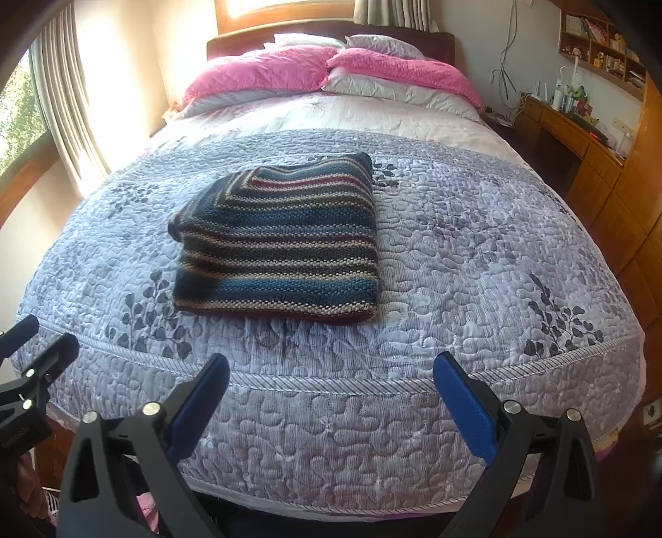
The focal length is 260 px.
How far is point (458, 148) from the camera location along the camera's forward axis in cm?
60.5

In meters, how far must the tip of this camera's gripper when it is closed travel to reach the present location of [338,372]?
0.138

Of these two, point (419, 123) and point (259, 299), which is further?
point (419, 123)

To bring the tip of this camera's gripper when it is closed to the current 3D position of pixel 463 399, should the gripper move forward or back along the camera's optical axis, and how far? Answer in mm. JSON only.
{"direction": "back", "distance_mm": 46}

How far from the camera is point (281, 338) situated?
0.277 m

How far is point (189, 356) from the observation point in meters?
0.262

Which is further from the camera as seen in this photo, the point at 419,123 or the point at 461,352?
the point at 419,123

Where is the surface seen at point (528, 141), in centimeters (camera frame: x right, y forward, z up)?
(164.2, 139.2, 117.3)

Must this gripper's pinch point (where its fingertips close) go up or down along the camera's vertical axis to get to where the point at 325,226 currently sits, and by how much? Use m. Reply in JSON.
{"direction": "up", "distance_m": 0.106}

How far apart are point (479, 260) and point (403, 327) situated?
0.585 feet

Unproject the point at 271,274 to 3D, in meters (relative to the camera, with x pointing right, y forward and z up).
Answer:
(-0.069, 0.289, 0.009)

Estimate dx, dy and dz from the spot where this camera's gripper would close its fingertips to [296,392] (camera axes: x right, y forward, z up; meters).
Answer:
(-0.037, 0.114, -0.076)

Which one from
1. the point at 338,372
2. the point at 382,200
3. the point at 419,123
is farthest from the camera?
the point at 419,123

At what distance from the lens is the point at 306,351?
0.879ft

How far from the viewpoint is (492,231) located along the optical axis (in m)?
0.376

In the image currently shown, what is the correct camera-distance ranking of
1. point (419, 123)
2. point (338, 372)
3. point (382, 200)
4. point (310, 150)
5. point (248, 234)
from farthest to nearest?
point (419, 123) > point (310, 150) > point (382, 200) > point (248, 234) > point (338, 372)

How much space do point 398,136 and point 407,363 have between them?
0.629 m

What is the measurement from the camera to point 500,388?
0.225 metres

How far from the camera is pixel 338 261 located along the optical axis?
291mm

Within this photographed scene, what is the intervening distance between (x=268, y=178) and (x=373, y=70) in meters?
0.890

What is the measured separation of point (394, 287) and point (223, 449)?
0.894ft

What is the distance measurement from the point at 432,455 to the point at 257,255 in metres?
0.301

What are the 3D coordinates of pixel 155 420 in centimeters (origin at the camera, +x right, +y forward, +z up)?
(-5.7, 5.9, -4.5)

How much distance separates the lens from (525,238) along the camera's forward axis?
1.174 feet

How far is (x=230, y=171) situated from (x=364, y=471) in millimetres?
587

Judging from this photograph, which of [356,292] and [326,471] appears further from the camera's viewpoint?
[356,292]

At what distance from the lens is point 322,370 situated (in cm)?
25.6
